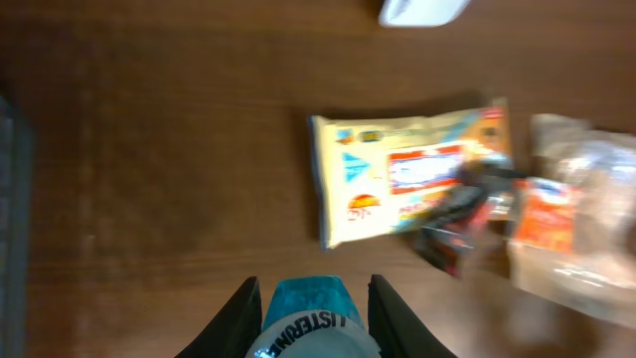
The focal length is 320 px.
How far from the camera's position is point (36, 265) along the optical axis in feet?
1.004

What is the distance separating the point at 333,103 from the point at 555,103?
282 mm

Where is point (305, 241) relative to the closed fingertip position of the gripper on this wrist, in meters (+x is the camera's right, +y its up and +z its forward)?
(-0.013, -0.031, 0.247)

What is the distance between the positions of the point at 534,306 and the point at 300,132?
334 millimetres

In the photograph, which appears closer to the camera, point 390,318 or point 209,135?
point 390,318

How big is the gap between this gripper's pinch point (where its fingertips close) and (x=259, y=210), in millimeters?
251

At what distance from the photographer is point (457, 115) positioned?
0.340 m

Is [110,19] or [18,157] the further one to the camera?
[110,19]

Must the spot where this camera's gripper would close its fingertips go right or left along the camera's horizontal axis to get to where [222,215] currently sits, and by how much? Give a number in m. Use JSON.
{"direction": "left", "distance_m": 0.099}

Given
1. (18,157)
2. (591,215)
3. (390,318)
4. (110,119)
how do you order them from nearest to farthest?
(390,318) → (18,157) → (110,119) → (591,215)

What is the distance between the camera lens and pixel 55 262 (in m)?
0.309

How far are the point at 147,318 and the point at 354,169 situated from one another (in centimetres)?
25.1

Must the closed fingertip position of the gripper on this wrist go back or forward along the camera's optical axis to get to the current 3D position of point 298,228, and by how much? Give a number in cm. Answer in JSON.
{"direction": "forward", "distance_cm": 24.7}

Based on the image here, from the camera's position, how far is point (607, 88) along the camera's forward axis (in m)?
0.412

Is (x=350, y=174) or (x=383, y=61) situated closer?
(x=350, y=174)

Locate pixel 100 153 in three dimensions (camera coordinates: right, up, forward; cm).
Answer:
(-22.0, 2.6, 32.3)

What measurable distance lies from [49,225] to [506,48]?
54.4 cm

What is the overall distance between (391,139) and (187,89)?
219 millimetres

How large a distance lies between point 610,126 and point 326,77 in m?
0.369

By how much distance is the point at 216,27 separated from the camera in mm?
352

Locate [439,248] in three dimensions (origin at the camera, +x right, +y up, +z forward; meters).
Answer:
(0.129, -0.073, 0.344)

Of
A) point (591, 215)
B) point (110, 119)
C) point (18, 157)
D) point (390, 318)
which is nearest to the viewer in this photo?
point (390, 318)

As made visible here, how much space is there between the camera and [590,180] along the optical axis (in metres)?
0.355

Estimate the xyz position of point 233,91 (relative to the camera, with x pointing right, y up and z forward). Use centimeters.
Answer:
(-9.2, 9.4, 34.7)

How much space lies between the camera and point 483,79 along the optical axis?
38.9cm

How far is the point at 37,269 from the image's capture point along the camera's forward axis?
0.306 m

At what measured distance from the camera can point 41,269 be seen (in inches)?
12.05
